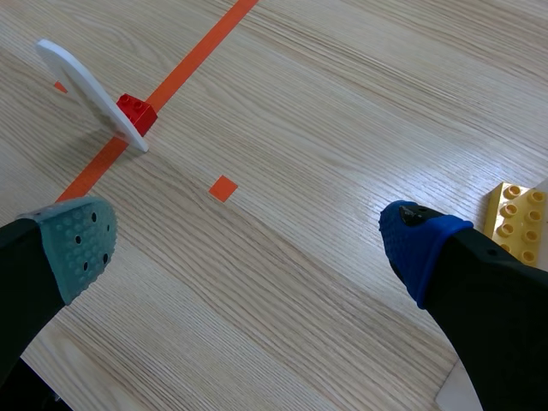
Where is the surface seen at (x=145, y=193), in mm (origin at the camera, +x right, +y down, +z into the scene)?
(-123, -9, 306)

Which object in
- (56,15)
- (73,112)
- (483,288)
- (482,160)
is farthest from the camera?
(56,15)

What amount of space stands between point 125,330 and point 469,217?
30.0 cm

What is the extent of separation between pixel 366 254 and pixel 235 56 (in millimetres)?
237

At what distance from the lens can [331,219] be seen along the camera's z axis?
287 millimetres

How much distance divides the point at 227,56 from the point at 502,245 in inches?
11.96

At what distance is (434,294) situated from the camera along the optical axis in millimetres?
92

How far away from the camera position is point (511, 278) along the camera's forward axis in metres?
0.066

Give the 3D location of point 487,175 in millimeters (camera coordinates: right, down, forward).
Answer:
(181, -25, 288)

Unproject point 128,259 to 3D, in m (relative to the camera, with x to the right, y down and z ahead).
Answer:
(-0.130, 0.048, 0.289)

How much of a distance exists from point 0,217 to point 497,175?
453 millimetres

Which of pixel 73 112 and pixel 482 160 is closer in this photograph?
pixel 482 160

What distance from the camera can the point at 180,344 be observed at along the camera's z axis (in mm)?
265

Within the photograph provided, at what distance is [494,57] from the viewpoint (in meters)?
0.322

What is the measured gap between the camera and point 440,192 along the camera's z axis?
0.287m

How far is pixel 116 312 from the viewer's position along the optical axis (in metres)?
0.276

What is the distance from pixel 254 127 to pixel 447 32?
0.219m

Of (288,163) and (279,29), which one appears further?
(279,29)

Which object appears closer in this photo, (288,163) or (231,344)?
(231,344)

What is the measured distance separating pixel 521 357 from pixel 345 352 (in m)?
0.208

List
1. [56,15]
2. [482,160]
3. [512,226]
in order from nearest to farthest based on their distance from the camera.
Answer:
[512,226] < [482,160] < [56,15]

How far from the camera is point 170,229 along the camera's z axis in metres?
0.295

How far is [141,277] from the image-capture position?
283 mm
